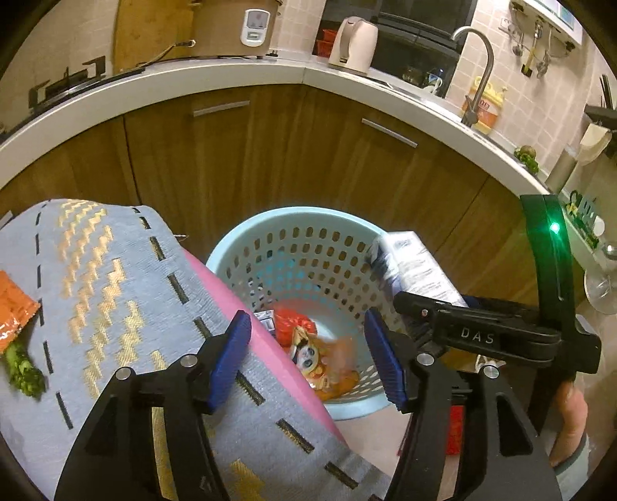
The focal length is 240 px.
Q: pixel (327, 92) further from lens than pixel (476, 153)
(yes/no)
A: yes
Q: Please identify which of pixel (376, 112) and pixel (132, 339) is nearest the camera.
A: pixel (132, 339)
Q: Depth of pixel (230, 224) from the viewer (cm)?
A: 65.6 centimeters
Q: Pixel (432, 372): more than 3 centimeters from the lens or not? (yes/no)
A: yes
